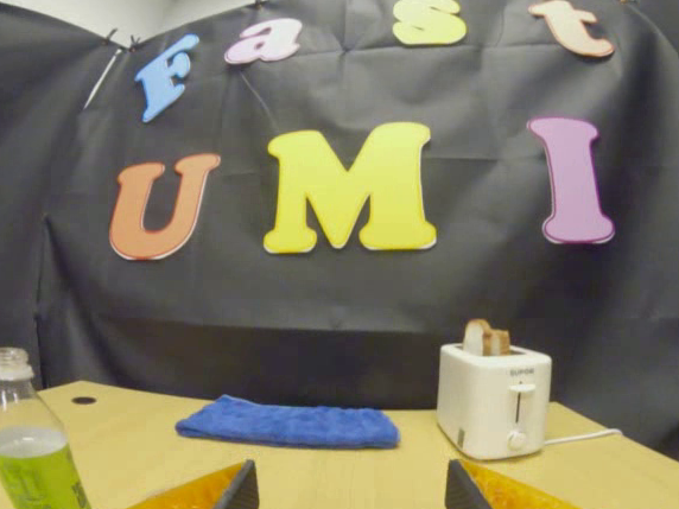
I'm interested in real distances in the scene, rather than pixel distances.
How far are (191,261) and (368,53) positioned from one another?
2.401 feet

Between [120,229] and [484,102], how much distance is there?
94.5cm

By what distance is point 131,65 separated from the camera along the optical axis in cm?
107.5

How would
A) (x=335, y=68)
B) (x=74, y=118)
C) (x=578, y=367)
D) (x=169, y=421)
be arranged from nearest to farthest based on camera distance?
(x=169, y=421)
(x=578, y=367)
(x=335, y=68)
(x=74, y=118)

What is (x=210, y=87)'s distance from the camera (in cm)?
94.1

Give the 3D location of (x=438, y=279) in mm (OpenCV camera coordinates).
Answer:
(187, 51, 694)

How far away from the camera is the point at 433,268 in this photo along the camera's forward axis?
0.701 metres

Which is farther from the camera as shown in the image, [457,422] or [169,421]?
[169,421]

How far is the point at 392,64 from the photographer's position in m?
0.834

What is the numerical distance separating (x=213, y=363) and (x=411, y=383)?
41.8cm

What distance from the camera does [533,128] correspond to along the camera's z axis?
0.675 metres

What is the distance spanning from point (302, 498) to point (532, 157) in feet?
2.543

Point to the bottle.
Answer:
(35,443)

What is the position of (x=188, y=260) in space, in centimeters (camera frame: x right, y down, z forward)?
(-34.1, 0.8, 80.6)

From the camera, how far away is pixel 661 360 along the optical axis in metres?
0.537

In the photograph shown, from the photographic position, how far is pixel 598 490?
0.280 metres

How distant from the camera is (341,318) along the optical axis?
71.8cm

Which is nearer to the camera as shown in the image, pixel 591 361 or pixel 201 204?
pixel 591 361
